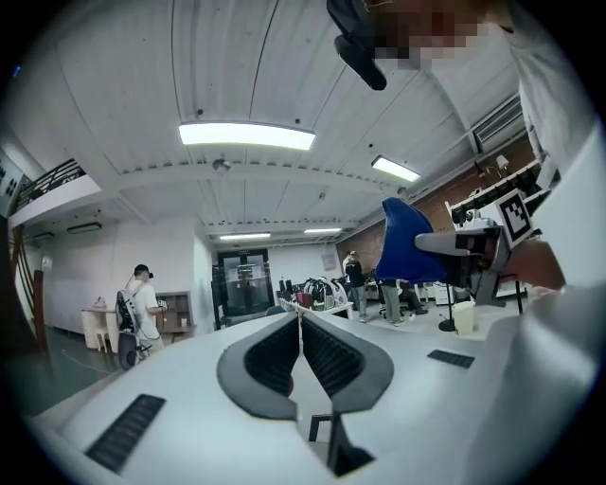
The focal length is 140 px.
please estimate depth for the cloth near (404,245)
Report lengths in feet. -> Along the camera's viewing axis, the cloth near (404,245) is 0.6 ft out.
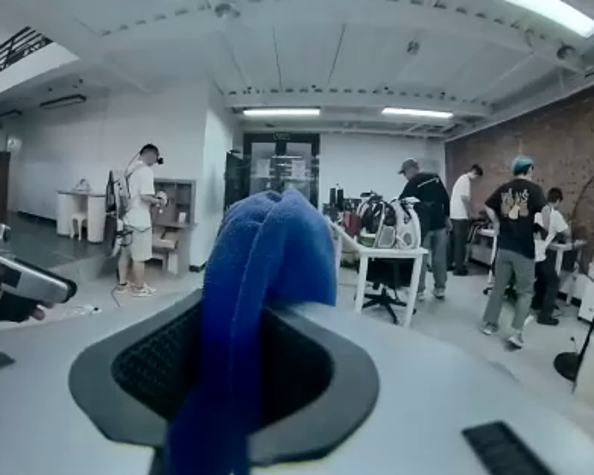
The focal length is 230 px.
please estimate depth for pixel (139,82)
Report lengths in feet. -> Along the camera's viewing axis, pixel (139,82) is 7.4 ft out.
